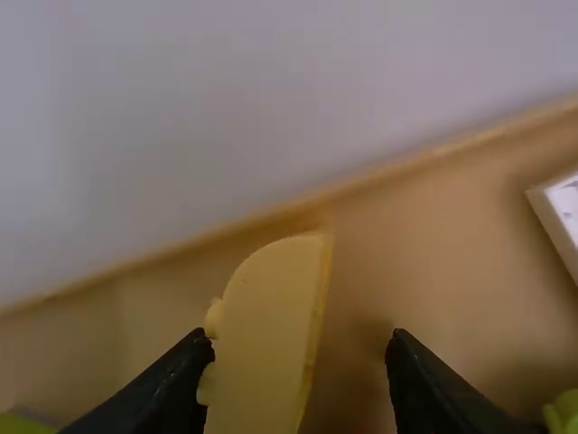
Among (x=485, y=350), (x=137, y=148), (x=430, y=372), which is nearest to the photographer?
(x=430, y=372)

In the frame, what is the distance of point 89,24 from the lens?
0.116m

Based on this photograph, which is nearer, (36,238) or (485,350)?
(485,350)

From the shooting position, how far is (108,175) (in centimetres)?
11.7

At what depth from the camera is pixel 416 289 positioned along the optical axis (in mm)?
96

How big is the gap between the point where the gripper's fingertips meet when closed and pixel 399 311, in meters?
0.030

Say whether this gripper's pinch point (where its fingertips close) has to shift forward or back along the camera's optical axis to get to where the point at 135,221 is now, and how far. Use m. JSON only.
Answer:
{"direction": "forward", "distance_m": 0.021}

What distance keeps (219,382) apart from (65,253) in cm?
7.7

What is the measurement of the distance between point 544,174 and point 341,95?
0.056 meters

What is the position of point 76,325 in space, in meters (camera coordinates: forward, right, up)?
(0.118, -0.075, -0.035)

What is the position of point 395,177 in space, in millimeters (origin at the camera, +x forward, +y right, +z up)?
(94, 26, 11)

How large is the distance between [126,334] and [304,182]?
7.7 centimetres

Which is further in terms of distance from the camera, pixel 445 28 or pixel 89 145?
pixel 89 145

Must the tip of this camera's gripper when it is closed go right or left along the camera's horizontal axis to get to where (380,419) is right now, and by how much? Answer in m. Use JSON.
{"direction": "right", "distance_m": 0.024}

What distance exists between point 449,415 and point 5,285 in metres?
0.149

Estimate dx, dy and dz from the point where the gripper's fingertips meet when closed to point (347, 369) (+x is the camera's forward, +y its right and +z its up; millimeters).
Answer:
(7, 14, -9)

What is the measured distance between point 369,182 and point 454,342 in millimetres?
49

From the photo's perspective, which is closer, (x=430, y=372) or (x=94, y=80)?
(x=430, y=372)

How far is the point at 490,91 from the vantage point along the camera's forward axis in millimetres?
93

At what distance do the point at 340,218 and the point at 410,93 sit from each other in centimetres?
4.0

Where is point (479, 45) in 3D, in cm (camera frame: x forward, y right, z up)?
(9.3, 4.9, 4.7)

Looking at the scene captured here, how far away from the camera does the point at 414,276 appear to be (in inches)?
3.79

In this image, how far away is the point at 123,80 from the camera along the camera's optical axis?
0.114 metres

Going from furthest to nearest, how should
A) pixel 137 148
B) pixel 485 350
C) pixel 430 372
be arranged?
pixel 137 148
pixel 485 350
pixel 430 372

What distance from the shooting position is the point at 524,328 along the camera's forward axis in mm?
91

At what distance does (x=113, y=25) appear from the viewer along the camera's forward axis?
114 mm

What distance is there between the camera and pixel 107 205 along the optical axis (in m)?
0.118
